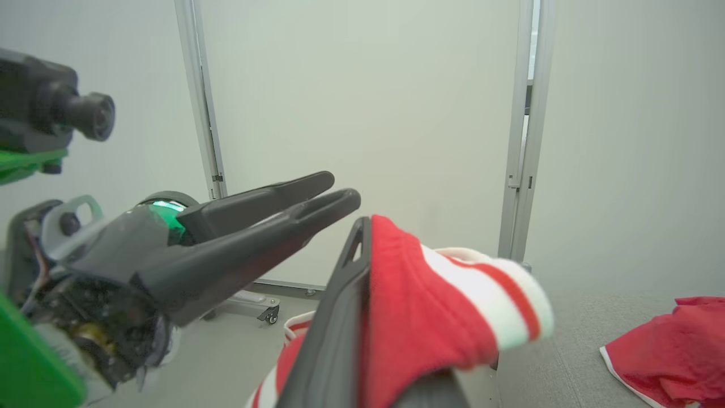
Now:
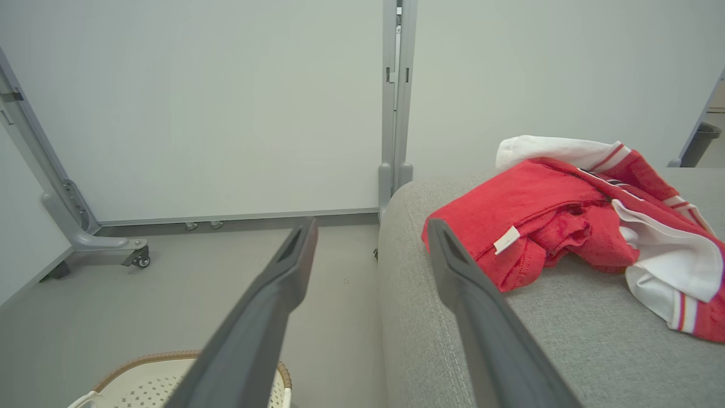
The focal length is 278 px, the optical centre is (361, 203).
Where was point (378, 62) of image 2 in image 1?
[502, 168]
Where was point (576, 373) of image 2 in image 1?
out of view
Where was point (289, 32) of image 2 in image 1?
[424, 145]
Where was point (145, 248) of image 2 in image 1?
[277, 307]
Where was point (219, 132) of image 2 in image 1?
[353, 218]
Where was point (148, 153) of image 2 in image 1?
hidden
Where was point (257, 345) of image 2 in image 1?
on the gripper
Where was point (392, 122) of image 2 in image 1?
[512, 222]
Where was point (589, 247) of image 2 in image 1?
out of view
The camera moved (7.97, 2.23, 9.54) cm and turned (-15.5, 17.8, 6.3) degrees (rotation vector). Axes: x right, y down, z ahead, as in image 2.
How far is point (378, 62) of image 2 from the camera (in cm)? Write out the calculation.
Match in image 1: (502, 168)
Lens distortion: small
Without the rotation = (502, 168) rotated by (15.5, -17.8, -6.3) degrees = (403, 84)
Disparity in x = 403 - 378 = 25 px
Pixels from centre = 403 - 361 = 42 px
Depth = (focal length · move right - pixels from centre · move ahead) / disparity = (278 · 7.97 - 42 · 9.54) / 25 = (2215.66 - 400.68) / 25 = 1814.98 / 25 = 72.6 cm
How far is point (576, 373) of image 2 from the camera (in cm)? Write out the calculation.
Match in image 1: out of view, so can't triangulate
Depth by eye ≈ 20.0 cm
